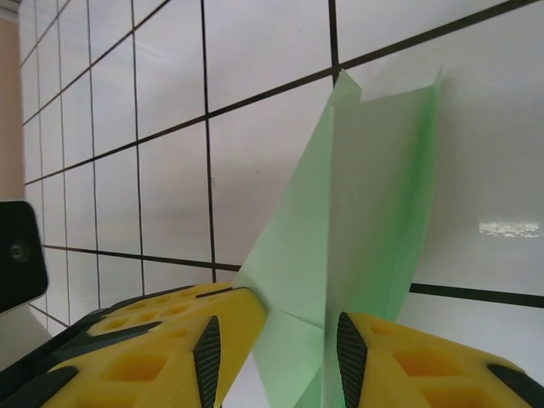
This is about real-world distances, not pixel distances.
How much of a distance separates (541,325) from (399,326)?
0.222 feet

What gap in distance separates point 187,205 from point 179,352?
18.2 cm

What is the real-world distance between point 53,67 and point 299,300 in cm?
50.1

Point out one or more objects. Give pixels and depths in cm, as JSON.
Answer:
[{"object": "folded paper plane", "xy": [357, 221], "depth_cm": 11.8}]

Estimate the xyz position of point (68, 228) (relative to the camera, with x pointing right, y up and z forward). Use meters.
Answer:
(-0.256, -0.026, 0.419)

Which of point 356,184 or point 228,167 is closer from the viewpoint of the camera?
point 356,184

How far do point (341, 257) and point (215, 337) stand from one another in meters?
0.051

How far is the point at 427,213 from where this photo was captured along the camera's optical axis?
13.2 centimetres

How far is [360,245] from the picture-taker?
121 mm

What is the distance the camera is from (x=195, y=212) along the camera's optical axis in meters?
0.237

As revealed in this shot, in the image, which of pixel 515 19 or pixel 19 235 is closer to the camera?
pixel 515 19

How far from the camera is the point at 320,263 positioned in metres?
0.118

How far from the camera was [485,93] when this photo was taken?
0.119 meters

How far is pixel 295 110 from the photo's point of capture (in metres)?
0.176

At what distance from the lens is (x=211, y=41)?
0.221 meters

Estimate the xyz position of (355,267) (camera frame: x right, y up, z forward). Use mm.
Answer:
(30, -21, 121)

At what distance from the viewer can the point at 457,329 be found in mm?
126

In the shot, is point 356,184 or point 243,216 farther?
point 243,216
